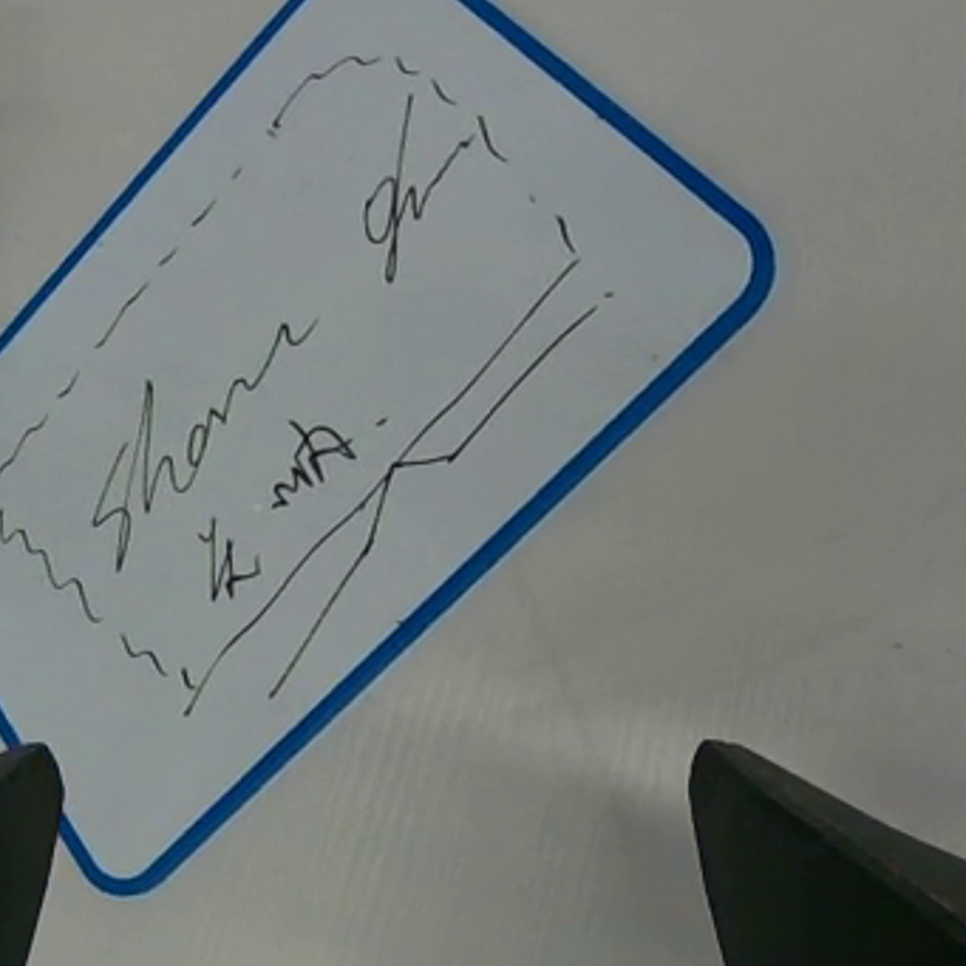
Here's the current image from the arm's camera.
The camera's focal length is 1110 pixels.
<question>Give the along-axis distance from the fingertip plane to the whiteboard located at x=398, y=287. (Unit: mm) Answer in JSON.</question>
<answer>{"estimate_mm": 238}</answer>
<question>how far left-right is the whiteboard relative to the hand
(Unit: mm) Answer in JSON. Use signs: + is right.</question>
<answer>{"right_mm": 7}</answer>
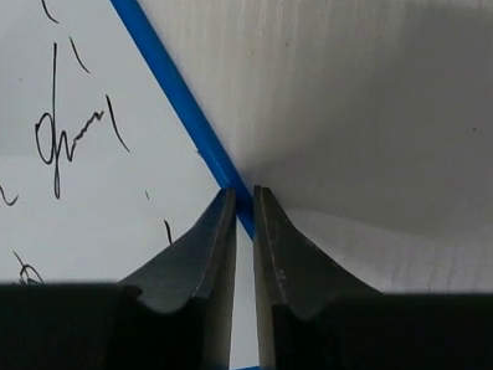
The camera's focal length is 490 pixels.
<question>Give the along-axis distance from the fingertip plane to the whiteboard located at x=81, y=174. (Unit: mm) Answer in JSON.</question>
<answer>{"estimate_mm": 31}</answer>
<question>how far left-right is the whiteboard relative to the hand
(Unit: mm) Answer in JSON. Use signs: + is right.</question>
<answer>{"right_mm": -64}</answer>
